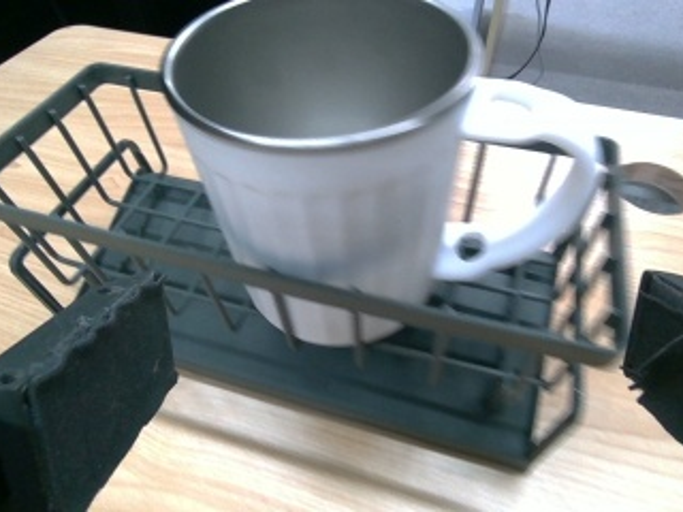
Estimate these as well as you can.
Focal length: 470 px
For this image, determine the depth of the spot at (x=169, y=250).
Approximately 146 millimeters
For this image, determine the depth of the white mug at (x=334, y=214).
Approximately 116 millimeters
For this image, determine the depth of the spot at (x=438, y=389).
Approximately 198 millimeters
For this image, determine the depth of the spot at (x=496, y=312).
Approximately 205 millimeters
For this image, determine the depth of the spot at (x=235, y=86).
Approximately 156 millimeters
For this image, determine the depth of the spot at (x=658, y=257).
Approximately 258 millimeters
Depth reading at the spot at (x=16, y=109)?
Approximately 393 millimeters
